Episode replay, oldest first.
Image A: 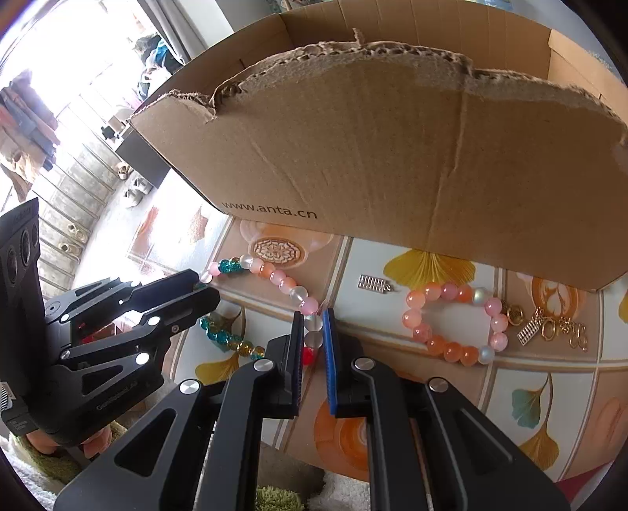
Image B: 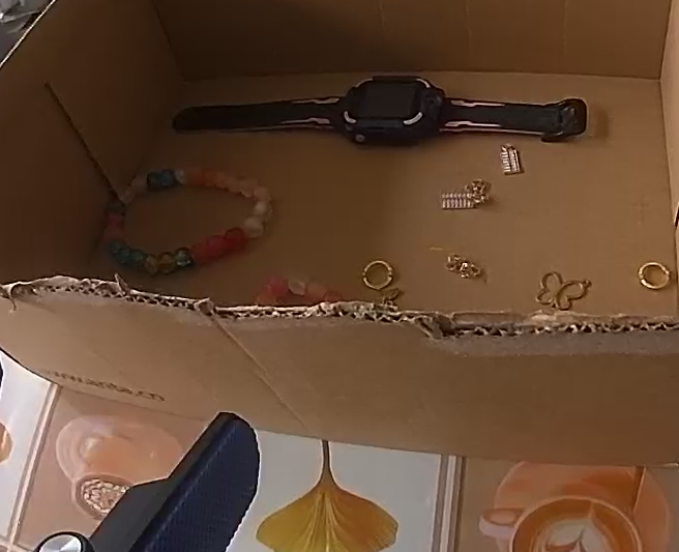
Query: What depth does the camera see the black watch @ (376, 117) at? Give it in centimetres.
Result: I'd say 31.0 cm.
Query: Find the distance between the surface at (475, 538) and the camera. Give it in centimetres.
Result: Somewhere near 20.7 cm.
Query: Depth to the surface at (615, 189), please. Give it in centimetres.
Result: It's 26.8 cm away.
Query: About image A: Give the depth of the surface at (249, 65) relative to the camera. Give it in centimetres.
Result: Its depth is about 14.8 cm.
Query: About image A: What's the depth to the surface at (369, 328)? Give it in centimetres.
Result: It's about 11.6 cm away.
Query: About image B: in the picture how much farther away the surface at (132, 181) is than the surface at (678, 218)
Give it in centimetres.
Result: Roughly 9.7 cm farther from the camera.
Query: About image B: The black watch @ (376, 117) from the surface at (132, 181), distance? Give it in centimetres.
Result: roughly 14.1 cm
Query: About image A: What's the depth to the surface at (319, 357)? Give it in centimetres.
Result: 11.9 cm, roughly.
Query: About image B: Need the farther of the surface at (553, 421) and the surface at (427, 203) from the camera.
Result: The surface at (427, 203) is the farther one.
